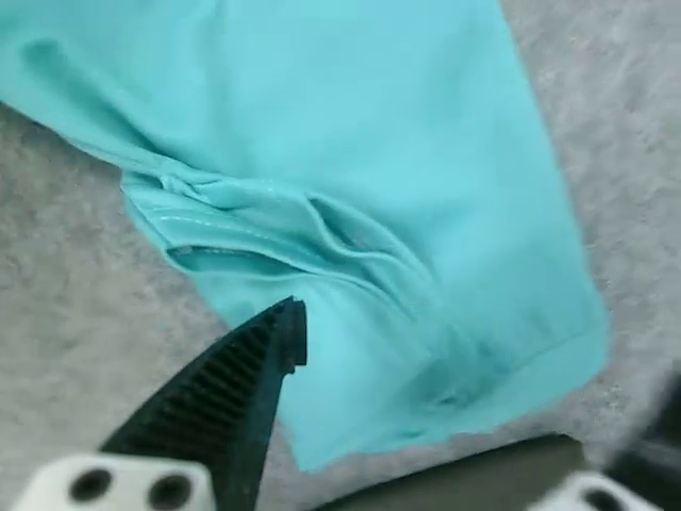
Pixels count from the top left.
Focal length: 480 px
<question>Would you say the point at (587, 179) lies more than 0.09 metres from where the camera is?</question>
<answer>yes</answer>
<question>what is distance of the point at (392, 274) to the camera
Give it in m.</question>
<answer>0.174</answer>
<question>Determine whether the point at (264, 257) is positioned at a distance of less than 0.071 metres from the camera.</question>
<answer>no</answer>
